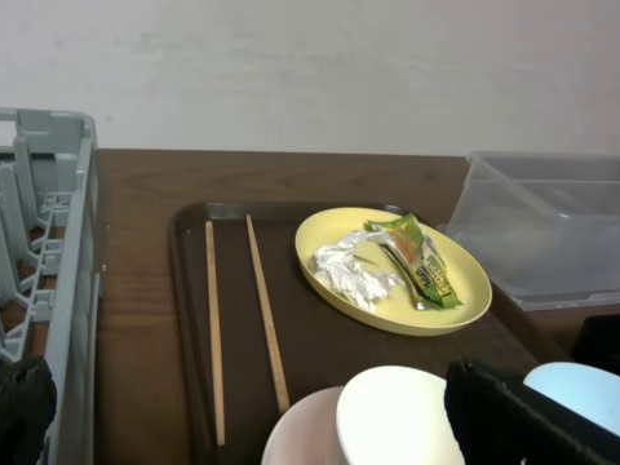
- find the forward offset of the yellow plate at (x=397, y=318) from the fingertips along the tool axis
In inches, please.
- 8.7 in
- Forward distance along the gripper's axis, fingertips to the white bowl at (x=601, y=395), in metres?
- 0.132 m
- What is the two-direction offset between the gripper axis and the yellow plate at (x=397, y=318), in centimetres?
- right by 12.8 cm, down by 15.1 cm
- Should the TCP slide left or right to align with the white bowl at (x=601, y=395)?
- right
